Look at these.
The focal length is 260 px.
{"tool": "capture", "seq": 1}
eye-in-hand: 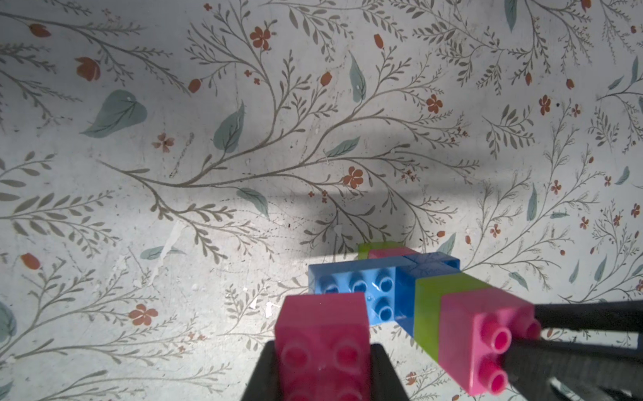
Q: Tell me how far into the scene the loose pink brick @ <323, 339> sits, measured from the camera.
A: 8.2 cm
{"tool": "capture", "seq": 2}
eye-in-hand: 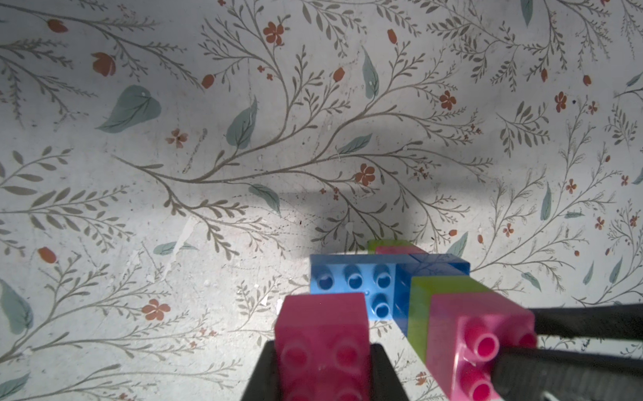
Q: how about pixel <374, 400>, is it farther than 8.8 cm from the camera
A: no
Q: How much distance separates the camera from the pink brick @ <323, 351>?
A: 8.1 cm
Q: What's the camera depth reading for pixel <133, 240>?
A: 16.5 cm
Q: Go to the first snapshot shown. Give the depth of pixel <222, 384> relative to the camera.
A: 18.5 cm
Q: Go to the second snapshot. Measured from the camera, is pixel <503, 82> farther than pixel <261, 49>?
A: yes
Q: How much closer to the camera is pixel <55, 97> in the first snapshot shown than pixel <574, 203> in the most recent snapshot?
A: 9.9 cm
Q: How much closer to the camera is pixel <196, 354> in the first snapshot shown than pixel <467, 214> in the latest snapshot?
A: 4.2 cm
